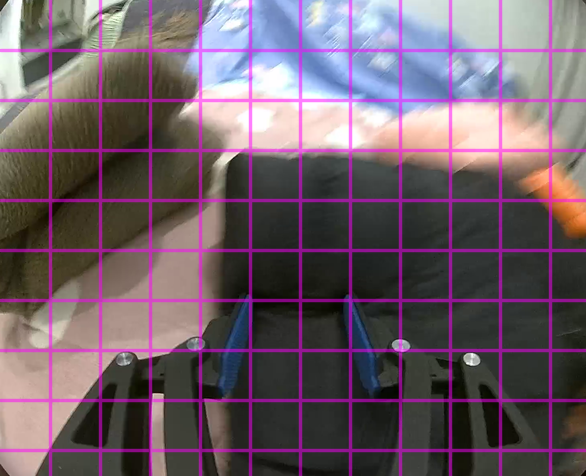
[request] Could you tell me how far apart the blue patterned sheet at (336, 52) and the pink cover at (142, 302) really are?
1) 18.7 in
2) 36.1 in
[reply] 2
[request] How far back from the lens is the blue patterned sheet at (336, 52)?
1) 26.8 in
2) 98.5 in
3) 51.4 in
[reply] 1
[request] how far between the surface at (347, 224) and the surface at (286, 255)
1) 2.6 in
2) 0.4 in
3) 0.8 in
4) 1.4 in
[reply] 4
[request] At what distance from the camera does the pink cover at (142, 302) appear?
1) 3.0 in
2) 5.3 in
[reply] 2
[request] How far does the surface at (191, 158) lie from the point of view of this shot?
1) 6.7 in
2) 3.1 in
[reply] 1
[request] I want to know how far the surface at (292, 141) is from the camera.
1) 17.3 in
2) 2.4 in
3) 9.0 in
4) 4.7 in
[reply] 1
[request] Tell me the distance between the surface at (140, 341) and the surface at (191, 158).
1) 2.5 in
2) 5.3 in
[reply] 2
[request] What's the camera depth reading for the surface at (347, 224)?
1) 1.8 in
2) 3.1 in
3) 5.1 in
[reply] 3
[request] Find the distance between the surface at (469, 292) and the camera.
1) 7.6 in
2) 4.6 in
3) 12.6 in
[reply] 2
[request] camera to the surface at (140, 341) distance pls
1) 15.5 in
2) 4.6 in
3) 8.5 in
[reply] 2
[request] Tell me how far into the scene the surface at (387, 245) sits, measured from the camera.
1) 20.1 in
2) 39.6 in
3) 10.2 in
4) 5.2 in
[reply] 4
